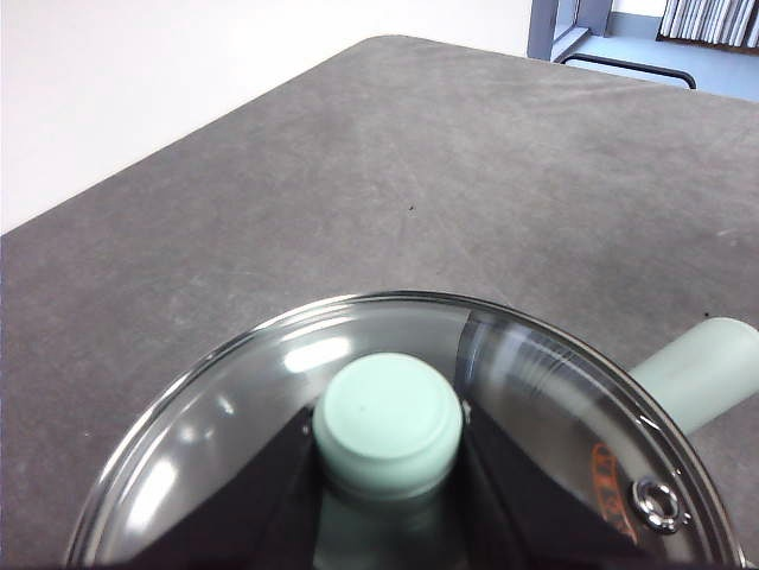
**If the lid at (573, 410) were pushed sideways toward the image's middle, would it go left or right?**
left

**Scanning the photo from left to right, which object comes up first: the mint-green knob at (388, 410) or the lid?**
the mint-green knob

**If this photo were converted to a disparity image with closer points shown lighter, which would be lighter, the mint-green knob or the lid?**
the mint-green knob

